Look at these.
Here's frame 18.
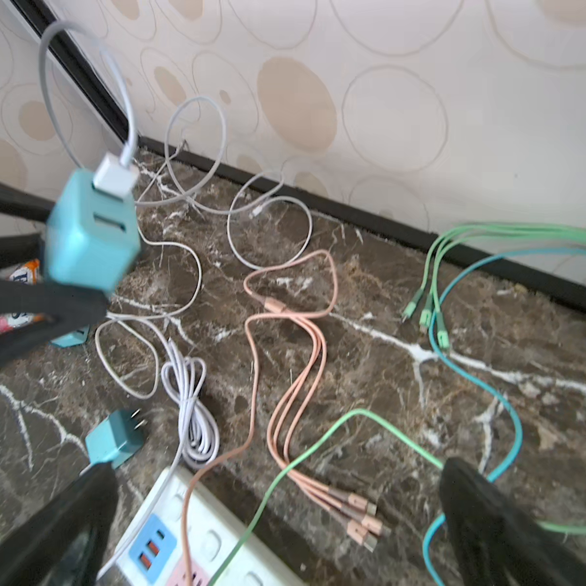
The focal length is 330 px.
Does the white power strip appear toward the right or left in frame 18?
left

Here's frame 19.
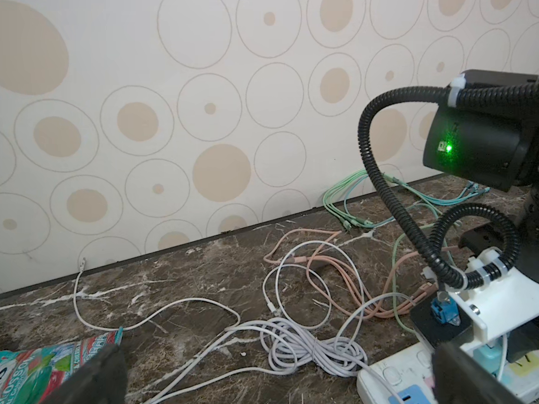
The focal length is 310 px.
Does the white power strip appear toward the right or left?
right

